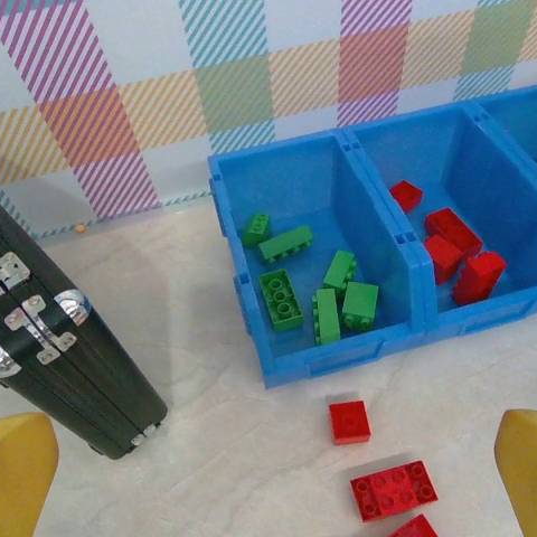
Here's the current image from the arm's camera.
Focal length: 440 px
To remove the part of the black case at [20, 324] from the shot by discarding one half, left or right, which half goes?
left
Which half of the photo should I crop off to remove the part of the tray at [367, 356], left or right?
right
